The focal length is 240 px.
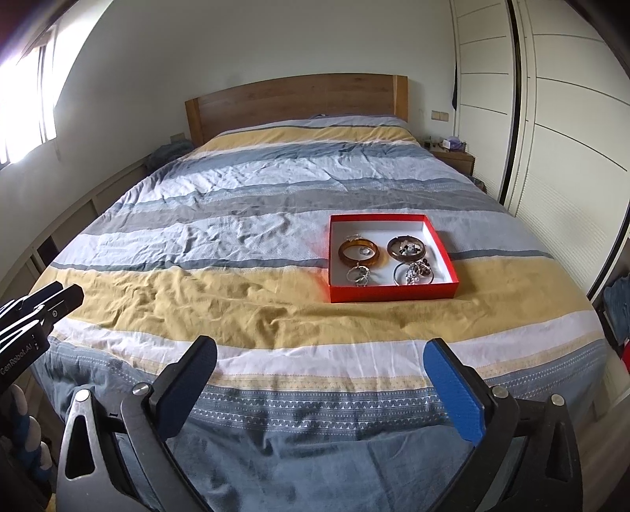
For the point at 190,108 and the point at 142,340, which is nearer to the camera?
the point at 142,340

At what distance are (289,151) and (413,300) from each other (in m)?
1.09

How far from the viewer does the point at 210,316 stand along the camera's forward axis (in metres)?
0.35

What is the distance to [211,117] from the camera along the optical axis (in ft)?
5.34

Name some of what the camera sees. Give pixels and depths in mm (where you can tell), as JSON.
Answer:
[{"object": "amber bangle", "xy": [343, 254]}, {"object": "shallow red box", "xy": [394, 294], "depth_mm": 344}, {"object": "small nightstand", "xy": [453, 156], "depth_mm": 1512}, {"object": "dark brown bangle", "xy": [392, 248]}, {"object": "striped bedspread", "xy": [236, 299], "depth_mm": 382}, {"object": "bright window", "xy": [24, 99]}]

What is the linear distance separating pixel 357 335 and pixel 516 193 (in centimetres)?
153.7

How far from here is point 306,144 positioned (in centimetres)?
127.5

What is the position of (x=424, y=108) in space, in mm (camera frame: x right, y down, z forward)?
(884, -1371, 1605)

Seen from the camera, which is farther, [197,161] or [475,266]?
[197,161]

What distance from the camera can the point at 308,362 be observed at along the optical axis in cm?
28.0

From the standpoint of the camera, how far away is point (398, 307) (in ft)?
1.10

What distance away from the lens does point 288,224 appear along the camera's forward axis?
0.55 metres

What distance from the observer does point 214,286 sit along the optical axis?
1.327 ft

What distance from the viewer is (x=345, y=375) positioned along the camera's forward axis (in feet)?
0.86

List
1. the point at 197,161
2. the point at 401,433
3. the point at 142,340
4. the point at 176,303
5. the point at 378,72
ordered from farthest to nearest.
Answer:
the point at 378,72, the point at 197,161, the point at 176,303, the point at 142,340, the point at 401,433

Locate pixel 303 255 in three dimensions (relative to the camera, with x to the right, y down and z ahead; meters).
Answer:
(-0.033, -0.026, 0.459)

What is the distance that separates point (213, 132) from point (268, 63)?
75.6cm

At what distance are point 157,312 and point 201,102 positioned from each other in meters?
2.04
